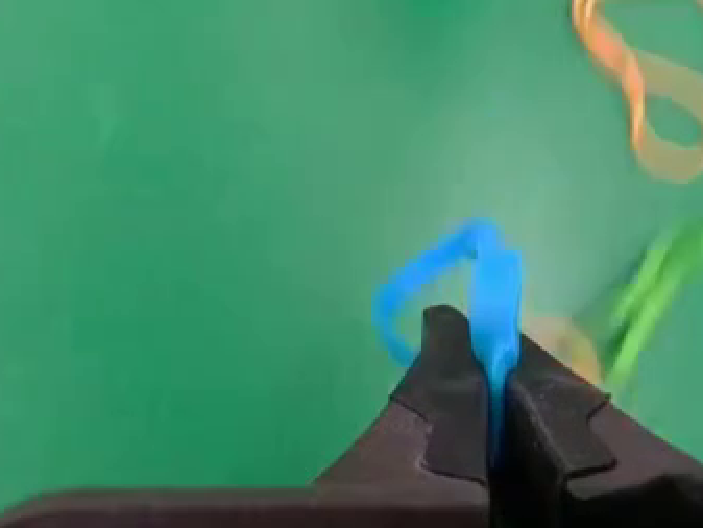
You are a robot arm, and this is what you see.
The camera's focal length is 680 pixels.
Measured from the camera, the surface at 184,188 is 23.0 centimeters away.
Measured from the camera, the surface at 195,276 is 22.3 centimeters away.
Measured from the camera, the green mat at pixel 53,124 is 23.5 centimeters away.
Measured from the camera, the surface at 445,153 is 23.5 centimeters away.
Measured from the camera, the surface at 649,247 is 22.8 centimeters away.
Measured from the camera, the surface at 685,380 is 21.8 centimeters away.
